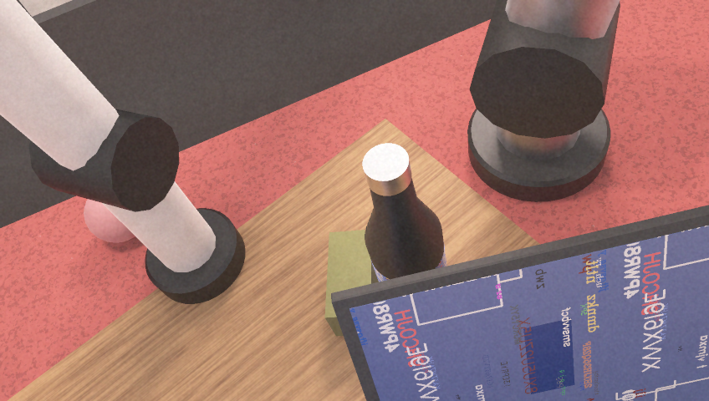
camera depth of the bottle at (399, 218) - 40 centimetres
point-to-point distance the bottle at (399, 218)–the spot at pixel (114, 205) - 23 centimetres
excess range of the spot at pixel (175, 143) relative to the spot at pixel (578, 358) - 10 centimetres
camera-to-spot at pixel (114, 205) distance - 46 centimetres
